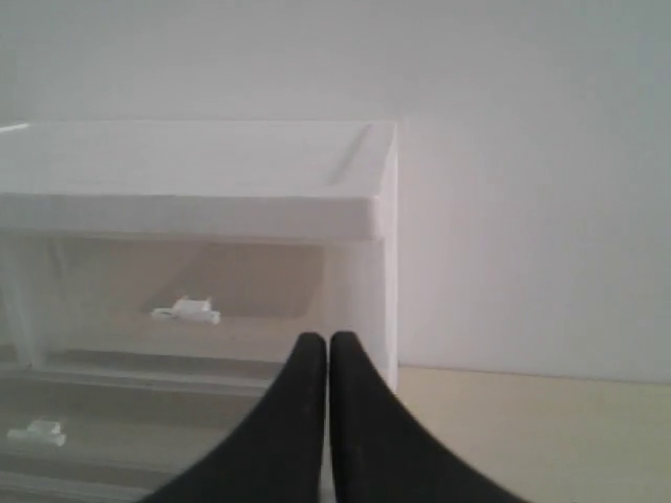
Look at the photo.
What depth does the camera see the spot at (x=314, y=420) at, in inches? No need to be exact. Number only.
3

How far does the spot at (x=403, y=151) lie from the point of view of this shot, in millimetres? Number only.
444

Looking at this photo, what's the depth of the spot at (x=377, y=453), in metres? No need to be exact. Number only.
0.07

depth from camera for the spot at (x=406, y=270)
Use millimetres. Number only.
480

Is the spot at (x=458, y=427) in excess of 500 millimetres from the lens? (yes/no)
no

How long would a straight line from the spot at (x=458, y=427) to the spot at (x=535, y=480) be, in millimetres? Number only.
72

